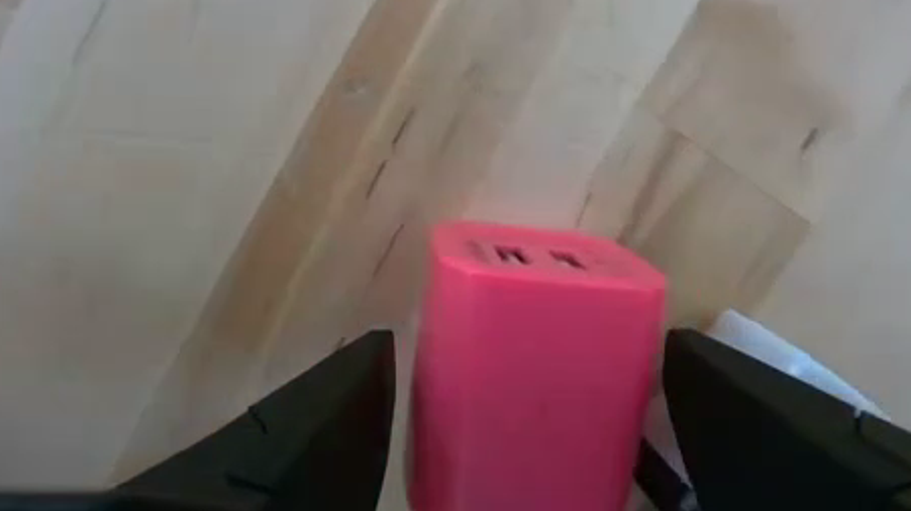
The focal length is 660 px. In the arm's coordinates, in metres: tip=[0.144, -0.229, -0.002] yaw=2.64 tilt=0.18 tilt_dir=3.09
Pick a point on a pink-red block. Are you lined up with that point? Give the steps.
Pink-red block: at (534, 372)
Going straight down, the gripper lands at: (536, 352)
Offset right in the image ≈ -0.006 m
Offset up in the image ≈ 0.008 m, after correcting for the viewing angle (in raw pixels, the point is below the landing spot)
Image right, in the arm's axes = (cos(yaw), sin(yaw)) = (cos(2.64), sin(2.64)) = (-0.877, 0.481)
Image up, in the arm's axes = (-sin(yaw), cos(yaw)) = (-0.481, -0.877)
Move = offset right × image right + offset up × image up = -0.006 × (-0.877, 0.481) + 0.008 × (-0.481, -0.877) = (0.001, -0.010) m
Goal = tip + move = (0.144, -0.229) + (0.001, -0.010) = (0.145, -0.239) m
Distance to move = √(0.001² + (-0.010)²) = 0.010 m
Lined up (within 0.02 m)? 0.010 < 0.02, so yes
